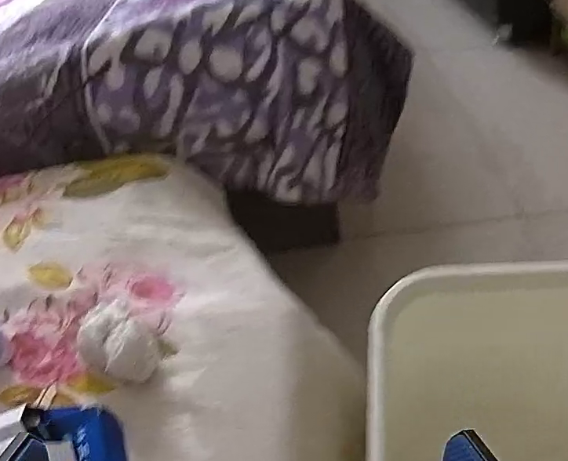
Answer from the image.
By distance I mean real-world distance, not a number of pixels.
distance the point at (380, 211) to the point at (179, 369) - 51 cm
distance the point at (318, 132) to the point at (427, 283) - 24 cm
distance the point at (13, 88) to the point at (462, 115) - 76 cm
